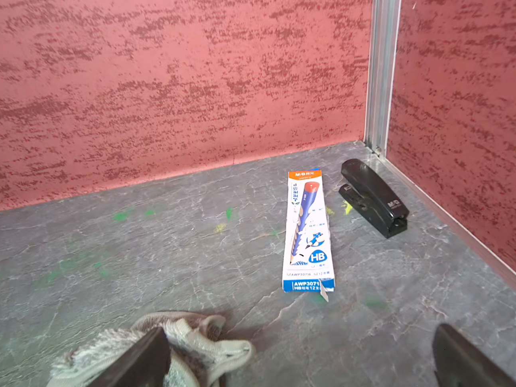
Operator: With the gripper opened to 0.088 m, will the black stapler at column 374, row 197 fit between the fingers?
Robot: Yes.
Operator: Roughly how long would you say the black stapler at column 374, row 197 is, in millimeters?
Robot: I'd put the black stapler at column 374, row 197 at 106 mm.
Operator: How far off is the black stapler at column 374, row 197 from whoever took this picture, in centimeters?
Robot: Around 32.1 cm.
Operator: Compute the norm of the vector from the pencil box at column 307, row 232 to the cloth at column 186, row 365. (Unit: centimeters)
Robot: Close to 16.4 cm.
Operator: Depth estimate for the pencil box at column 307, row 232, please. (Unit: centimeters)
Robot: Around 30.4 cm.
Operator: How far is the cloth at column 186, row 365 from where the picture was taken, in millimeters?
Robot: Depth: 181 mm.
